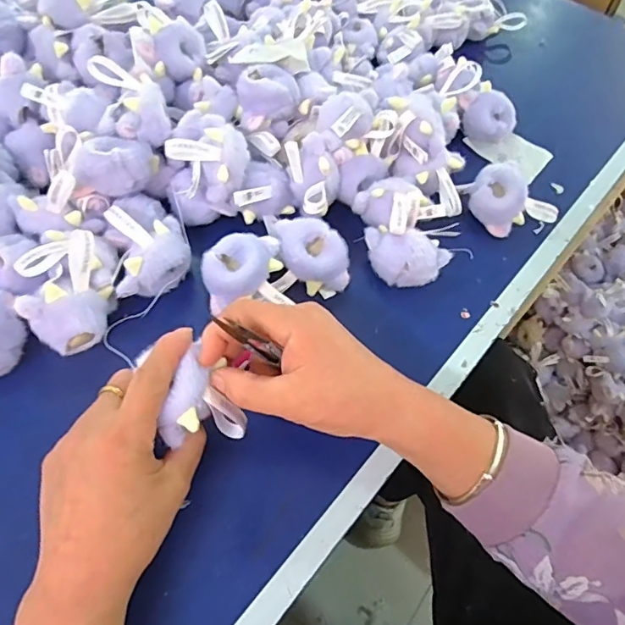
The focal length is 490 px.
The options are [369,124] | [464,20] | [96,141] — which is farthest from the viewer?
[464,20]

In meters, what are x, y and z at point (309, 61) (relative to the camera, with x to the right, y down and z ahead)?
(-0.003, -0.245, 0.482)

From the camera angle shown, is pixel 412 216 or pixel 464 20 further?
pixel 464 20

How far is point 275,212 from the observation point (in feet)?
1.501

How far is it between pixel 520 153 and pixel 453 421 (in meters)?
0.353

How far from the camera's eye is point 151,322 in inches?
16.40

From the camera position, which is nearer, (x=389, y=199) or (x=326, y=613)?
(x=389, y=199)

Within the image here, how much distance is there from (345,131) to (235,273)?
0.155 meters

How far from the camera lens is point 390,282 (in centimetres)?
43.3

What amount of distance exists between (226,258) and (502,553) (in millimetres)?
294

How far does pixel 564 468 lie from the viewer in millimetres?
325

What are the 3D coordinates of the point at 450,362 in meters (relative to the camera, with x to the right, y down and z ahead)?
(0.113, 0.041, 0.403)

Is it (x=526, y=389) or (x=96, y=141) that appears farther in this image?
(x=526, y=389)

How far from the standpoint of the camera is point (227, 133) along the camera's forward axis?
1.351ft

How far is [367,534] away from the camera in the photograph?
819 mm

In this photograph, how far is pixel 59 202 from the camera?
1.276ft

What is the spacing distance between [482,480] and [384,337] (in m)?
0.139

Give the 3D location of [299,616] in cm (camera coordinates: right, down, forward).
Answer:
(-2.0, 46.7, 75.9)

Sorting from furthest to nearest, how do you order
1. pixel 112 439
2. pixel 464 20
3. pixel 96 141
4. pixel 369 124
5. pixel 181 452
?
pixel 464 20 → pixel 369 124 → pixel 96 141 → pixel 181 452 → pixel 112 439

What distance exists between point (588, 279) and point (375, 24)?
633 millimetres

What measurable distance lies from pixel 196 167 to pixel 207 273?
94mm

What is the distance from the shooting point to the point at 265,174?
1.434 feet

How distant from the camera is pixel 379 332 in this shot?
41.4cm
